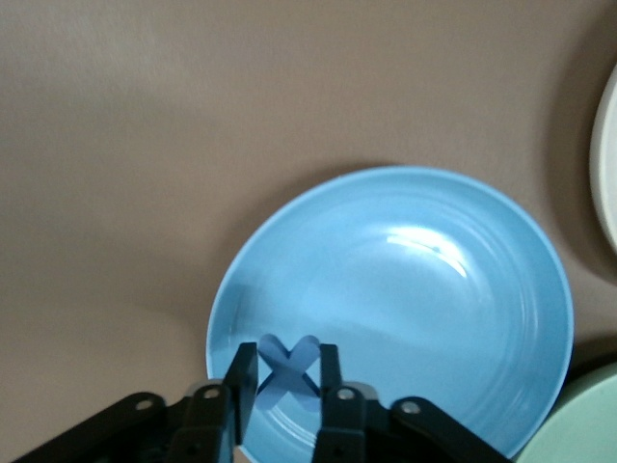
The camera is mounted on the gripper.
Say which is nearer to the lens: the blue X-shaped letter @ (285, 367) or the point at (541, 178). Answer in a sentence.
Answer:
That's the blue X-shaped letter @ (285, 367).
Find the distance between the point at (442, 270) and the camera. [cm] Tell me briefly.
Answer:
About 21 centimetres.
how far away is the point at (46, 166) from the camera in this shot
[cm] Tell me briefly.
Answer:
Estimated at 19 centimetres.
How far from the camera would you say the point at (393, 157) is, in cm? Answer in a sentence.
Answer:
I'd say 20 centimetres.
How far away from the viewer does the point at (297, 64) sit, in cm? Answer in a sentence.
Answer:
I'd say 19 centimetres.
